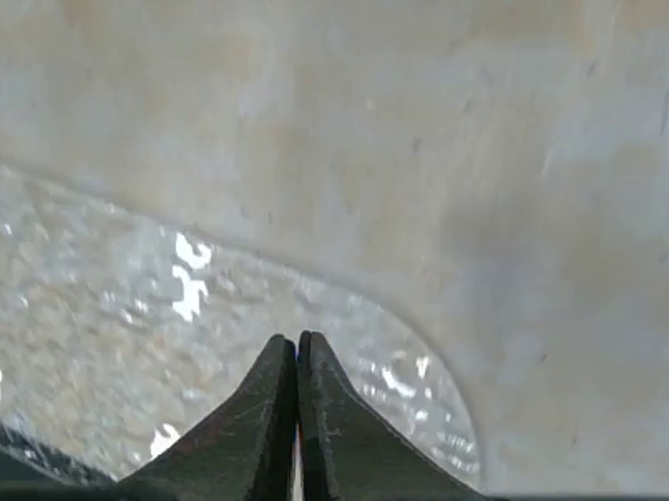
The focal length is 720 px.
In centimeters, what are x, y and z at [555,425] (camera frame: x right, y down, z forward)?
(6.5, 5.1, 21.2)

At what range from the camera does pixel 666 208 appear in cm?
18.9

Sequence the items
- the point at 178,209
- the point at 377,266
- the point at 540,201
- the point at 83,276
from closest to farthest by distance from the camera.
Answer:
1. the point at 540,201
2. the point at 377,266
3. the point at 178,209
4. the point at 83,276

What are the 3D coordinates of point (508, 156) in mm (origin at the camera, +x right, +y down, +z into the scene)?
(48, -26, 201)

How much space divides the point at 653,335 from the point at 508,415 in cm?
4.7

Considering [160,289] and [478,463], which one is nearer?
[478,463]

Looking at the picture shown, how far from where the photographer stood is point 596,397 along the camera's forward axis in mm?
206

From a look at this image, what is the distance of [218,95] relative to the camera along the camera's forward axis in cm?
22.9

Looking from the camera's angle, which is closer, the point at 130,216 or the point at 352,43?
the point at 352,43

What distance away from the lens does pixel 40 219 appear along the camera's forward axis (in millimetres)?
266

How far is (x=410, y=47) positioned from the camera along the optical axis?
0.205 metres

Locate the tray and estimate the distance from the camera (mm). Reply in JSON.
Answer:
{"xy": [78, 294], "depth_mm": 266}

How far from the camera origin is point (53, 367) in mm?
279

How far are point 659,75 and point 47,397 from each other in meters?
0.244

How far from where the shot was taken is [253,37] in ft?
0.726

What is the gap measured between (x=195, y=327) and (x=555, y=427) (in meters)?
0.122

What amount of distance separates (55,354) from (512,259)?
0.179 m

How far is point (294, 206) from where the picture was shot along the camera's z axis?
0.747 feet
